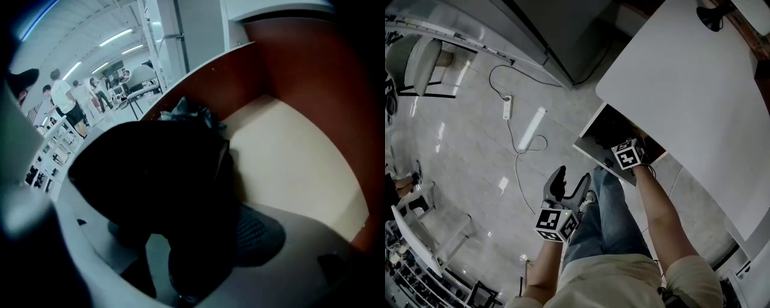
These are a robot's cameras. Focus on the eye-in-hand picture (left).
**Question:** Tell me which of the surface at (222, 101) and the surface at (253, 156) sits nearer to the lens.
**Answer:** the surface at (253, 156)

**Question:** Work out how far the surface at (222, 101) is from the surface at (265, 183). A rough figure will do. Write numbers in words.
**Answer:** five inches

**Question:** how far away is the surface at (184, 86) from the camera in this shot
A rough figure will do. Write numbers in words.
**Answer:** four inches

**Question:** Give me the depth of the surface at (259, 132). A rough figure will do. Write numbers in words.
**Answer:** four inches

